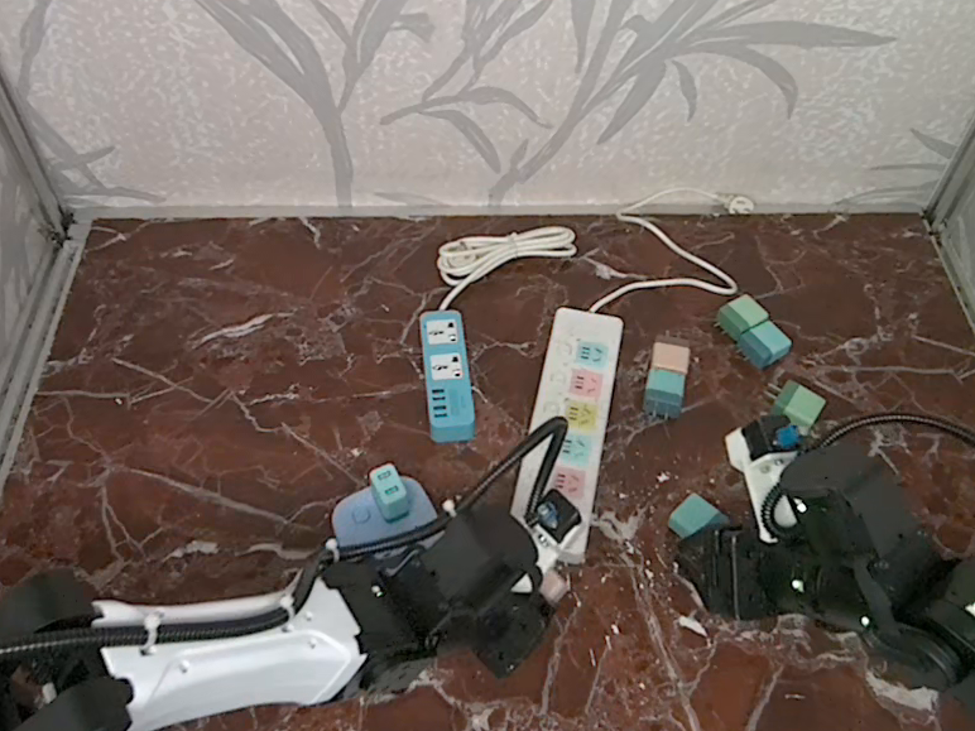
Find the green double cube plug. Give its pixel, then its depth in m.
(762, 344), 1.082 m
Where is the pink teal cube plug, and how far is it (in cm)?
(664, 392), 104.6 cm
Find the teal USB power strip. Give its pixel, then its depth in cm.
(443, 335), 108.9 cm
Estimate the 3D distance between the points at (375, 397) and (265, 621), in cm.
53.1
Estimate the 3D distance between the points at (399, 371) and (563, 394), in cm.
19.8
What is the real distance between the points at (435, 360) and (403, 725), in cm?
38.6
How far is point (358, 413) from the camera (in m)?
1.050
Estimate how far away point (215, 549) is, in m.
0.948
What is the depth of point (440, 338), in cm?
109.0
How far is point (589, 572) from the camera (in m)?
0.931
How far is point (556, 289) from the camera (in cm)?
117.4
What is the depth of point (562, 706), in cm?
85.0
